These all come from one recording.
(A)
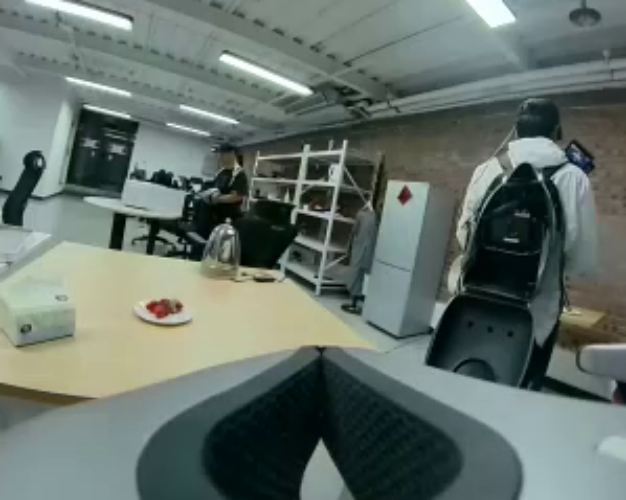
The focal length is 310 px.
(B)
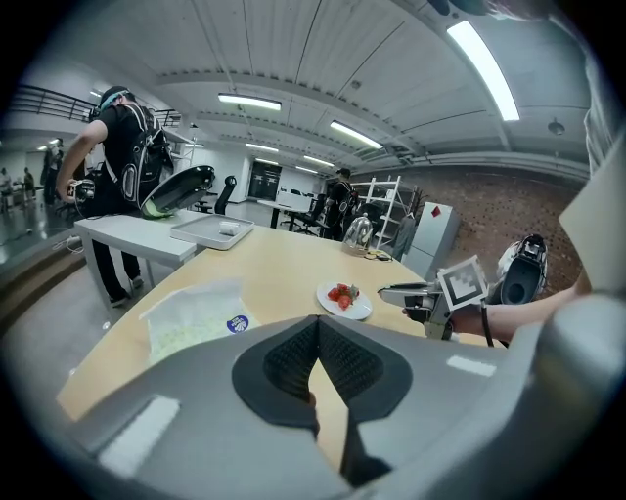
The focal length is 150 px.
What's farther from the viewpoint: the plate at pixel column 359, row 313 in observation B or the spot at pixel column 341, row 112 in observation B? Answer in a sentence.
From the camera's viewpoint, the farther of the plate at pixel column 359, row 313 in observation B and the spot at pixel column 341, row 112 in observation B is the spot at pixel column 341, row 112 in observation B.
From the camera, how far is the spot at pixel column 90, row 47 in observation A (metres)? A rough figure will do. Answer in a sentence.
The camera is separated from the spot at pixel column 90, row 47 in observation A by 3.3 metres.
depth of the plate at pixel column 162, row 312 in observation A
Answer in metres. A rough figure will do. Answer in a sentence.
The depth of the plate at pixel column 162, row 312 in observation A is 0.8 metres.
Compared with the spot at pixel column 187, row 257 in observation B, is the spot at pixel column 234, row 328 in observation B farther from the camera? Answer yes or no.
no
